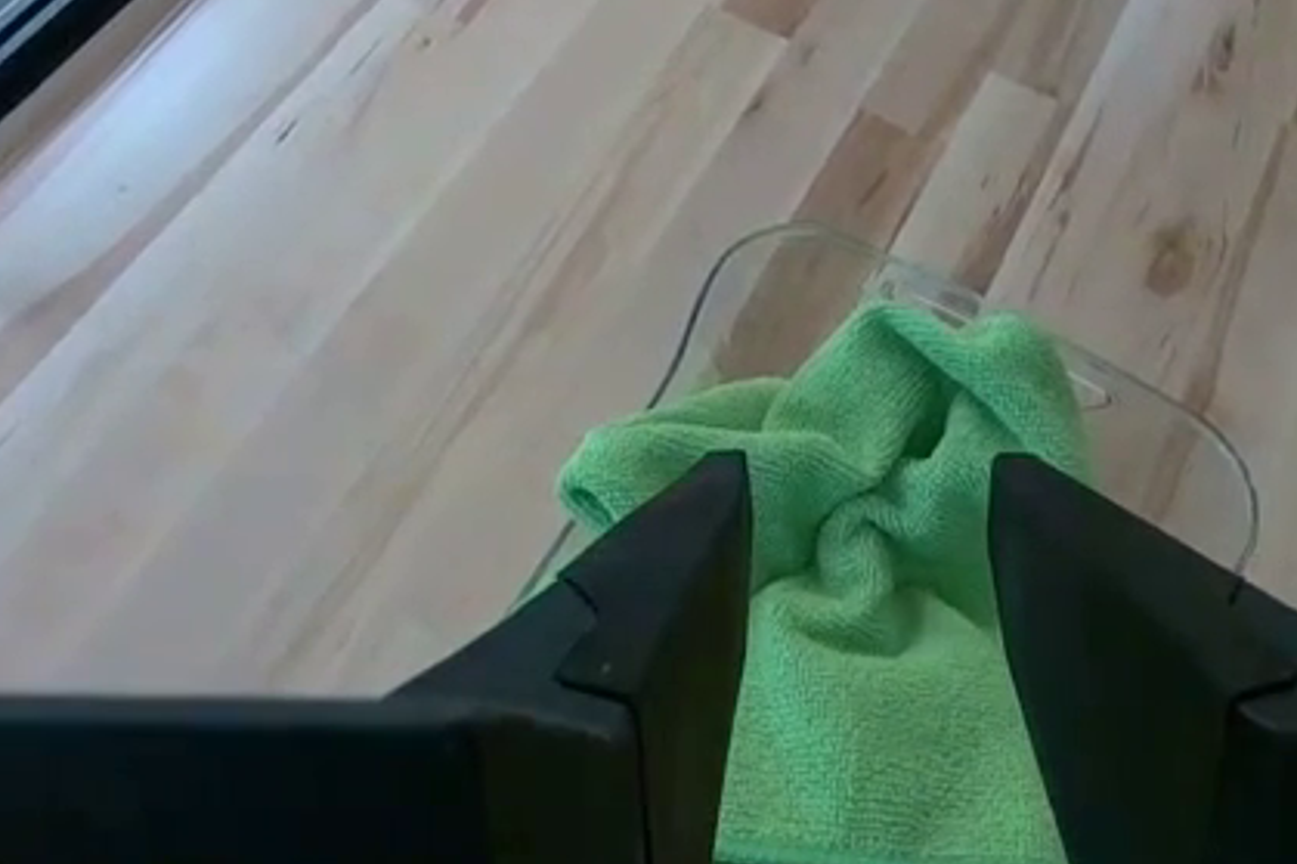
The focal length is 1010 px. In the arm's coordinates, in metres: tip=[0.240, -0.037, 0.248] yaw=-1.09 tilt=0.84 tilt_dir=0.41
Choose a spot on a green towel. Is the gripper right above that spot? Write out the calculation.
Green towel: at (883, 769)
Spot straight below the gripper: (792, 704)
Gap right in the picture ≈ 0.021 m
Gap up in the picture ≈ -0.016 m
Picture right, in the arm's axes = (cos(yaw), sin(yaw)) = (cos(-1.09), sin(-1.09)) = (0.462, -0.887)
Picture up, in the arm's axes = (-sin(yaw), cos(yaw)) = (0.887, 0.462)
Move = gap right · picture right + gap up · picture up = 0.021 · (0.462, -0.887) + (-0.016) · (0.887, 0.462) = (-0.004, -0.026) m
New position = tip + move = (0.240, -0.037) + (-0.004, -0.026) = (0.236, -0.063) m
Length of the move = √((-0.004)² + (-0.026)²) = 0.026 m
Lined up (within 0.02 m)? 0.026 ≥ 0.02, so no
